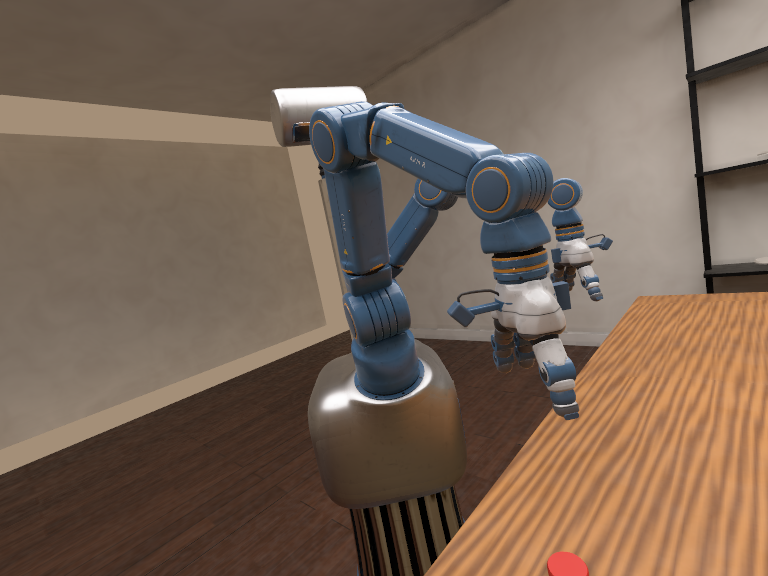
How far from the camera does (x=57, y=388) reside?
4276 mm

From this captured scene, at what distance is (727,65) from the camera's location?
7.856 feet

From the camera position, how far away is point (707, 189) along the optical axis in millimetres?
2810

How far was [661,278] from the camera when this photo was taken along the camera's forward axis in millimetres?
3121

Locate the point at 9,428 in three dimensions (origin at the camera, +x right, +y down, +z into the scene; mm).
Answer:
(-3934, 1476, 3984)

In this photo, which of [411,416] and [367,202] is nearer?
[367,202]

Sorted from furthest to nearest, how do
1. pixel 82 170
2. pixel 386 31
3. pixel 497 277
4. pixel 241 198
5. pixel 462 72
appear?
pixel 241 198, pixel 82 170, pixel 462 72, pixel 386 31, pixel 497 277

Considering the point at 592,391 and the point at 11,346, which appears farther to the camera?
the point at 11,346

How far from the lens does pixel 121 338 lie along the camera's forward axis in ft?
15.544

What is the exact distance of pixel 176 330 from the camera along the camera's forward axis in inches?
204.66

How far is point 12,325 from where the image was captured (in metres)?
4.042

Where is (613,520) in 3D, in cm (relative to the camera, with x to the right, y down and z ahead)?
(32.9, 33.3, 54.3)

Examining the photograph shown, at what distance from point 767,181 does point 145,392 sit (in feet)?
21.292

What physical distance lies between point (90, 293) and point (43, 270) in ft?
1.620

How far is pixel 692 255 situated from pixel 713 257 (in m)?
0.125

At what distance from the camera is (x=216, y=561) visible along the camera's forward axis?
5.993 feet

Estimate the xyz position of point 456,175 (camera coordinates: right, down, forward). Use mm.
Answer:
(81, -126, 426)

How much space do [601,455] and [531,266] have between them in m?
0.492

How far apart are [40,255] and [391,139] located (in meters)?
5.370

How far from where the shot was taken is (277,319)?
6.325 meters

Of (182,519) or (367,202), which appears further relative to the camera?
(182,519)

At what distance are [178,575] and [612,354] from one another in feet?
6.947

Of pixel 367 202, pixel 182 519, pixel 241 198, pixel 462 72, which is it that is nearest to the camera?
pixel 367 202
